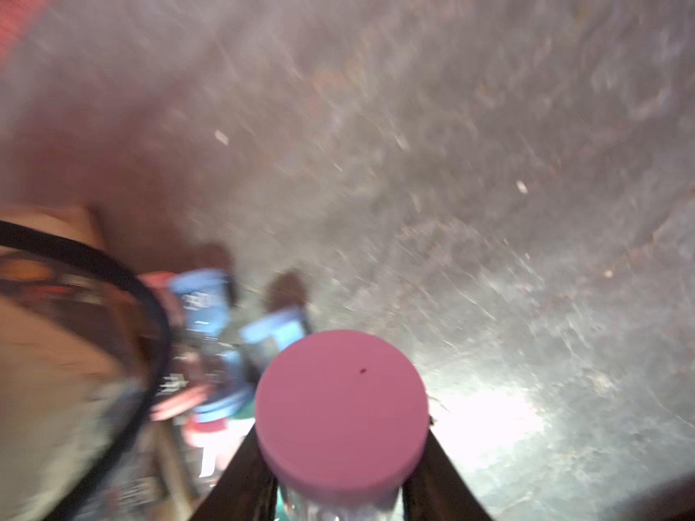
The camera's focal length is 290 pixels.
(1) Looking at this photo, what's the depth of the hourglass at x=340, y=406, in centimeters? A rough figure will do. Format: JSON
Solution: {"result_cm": 7}
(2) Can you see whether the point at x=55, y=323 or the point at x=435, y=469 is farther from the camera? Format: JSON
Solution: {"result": "point at x=55, y=323"}
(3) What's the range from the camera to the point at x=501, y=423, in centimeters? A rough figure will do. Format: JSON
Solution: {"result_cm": 19}
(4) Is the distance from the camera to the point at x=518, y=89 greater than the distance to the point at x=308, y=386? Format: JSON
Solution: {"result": true}
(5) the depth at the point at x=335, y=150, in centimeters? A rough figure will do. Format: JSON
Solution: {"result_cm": 22}
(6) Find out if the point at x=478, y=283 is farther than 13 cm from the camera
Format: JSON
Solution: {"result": true}
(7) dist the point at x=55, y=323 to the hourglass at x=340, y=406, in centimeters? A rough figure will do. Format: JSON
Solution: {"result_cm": 20}
